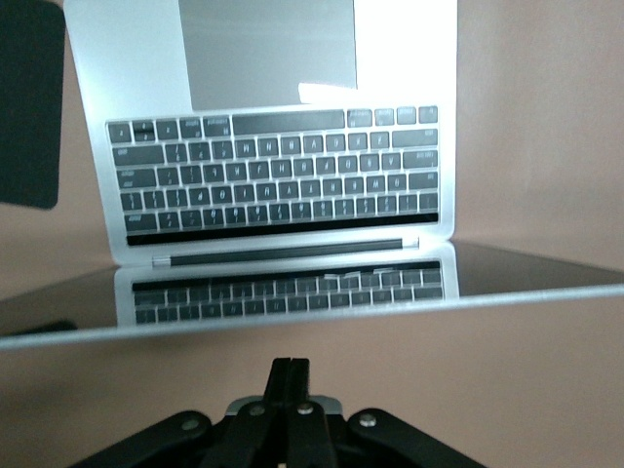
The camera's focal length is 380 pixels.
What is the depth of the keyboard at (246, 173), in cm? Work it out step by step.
True size ≈ 27.2 cm
Opposite edges: (118, 183), (438, 159)
Size in the image = √((438 - 118)² + (183 - 159)²) = 321 px
Distance = focal length × true size / size in the image = 380 × 27.2 / 321 = 32.2 cm
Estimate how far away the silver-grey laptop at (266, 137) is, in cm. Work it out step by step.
True size ≈ 30.4 cm
Opposite edges: (90, 137), (454, 137)
Size in the image = 454 - 90 = 364 px
Distance = focal length × true size / size in the image = 380 × 30.4 / 364 = 31.7 cm
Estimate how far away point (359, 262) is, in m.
0.33
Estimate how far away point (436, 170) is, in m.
0.33
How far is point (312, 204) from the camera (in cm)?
32.8
